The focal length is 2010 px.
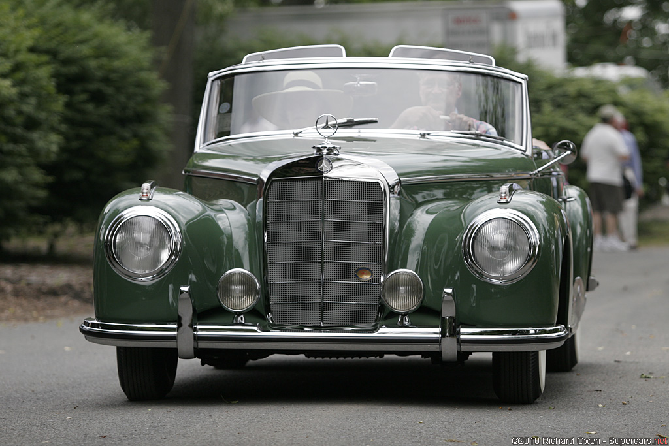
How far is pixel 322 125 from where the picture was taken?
12.0 metres

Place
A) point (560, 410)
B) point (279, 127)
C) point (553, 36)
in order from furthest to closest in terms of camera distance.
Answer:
point (553, 36) > point (279, 127) > point (560, 410)

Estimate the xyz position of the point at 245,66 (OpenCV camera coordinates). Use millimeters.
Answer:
(-569, -997, 12828)

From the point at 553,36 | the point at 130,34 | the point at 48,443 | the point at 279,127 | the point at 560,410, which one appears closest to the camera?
the point at 48,443

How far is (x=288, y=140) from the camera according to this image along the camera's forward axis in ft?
37.5

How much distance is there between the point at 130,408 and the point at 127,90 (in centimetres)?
1543

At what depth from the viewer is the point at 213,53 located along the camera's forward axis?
130ft

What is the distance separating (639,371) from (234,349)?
373 cm

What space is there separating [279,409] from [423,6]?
29.5 metres

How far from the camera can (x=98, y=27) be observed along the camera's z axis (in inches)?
988

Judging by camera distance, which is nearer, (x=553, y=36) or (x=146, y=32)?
(x=146, y=32)

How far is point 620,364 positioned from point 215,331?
464cm

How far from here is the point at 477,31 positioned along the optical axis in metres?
24.4

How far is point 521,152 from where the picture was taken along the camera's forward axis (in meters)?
12.1

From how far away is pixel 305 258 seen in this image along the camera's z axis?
32.5ft

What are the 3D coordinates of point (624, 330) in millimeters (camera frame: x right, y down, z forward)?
(2468, 913, 17109)

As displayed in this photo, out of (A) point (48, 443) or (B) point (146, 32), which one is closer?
(A) point (48, 443)

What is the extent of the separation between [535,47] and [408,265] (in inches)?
1265

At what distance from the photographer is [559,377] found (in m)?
12.7

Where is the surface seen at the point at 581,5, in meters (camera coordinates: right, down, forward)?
(9.29, -8.20, 75.69)

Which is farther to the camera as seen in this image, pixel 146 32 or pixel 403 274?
pixel 146 32

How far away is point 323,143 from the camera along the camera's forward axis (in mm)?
10477

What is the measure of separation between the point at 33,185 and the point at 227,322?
13.5 metres
